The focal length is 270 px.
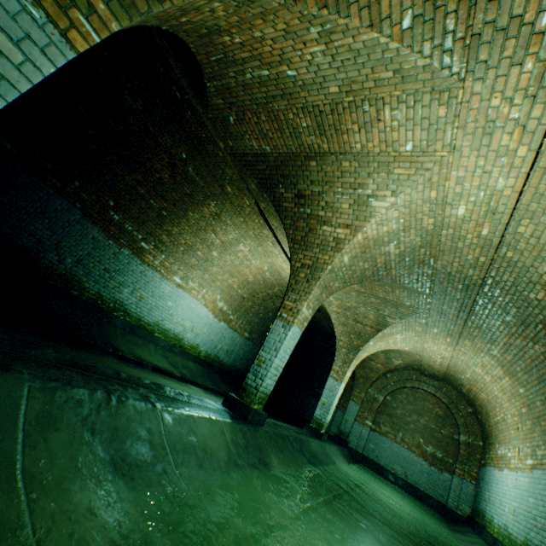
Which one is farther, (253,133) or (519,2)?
(253,133)

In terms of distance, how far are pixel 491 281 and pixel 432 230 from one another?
1661mm

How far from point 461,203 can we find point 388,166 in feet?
3.92

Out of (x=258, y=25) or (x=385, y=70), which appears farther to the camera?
(x=385, y=70)

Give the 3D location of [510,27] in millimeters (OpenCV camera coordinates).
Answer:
(2079, -2146, 2389)

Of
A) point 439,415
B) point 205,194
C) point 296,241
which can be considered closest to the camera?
point 296,241

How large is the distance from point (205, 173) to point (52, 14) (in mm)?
5408

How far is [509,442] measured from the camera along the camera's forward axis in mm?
7559

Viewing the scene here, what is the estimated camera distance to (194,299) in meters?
9.66

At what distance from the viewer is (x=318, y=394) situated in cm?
1401

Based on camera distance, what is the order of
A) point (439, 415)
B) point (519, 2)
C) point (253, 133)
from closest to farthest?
1. point (519, 2)
2. point (253, 133)
3. point (439, 415)

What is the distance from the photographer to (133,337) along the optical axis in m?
7.79

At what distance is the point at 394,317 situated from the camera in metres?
8.34

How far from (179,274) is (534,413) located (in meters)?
9.81

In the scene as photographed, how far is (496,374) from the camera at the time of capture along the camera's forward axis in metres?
7.55

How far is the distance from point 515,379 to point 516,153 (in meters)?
6.12

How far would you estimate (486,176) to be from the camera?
3557 millimetres

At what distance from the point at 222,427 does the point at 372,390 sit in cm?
1114

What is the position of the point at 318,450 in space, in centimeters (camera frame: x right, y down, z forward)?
(120, 469, 720)

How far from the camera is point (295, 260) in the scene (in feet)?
18.9

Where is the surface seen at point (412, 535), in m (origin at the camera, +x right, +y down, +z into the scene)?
(2.94, 5.53, 5.75)

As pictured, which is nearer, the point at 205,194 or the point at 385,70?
the point at 385,70

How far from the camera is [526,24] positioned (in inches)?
91.7
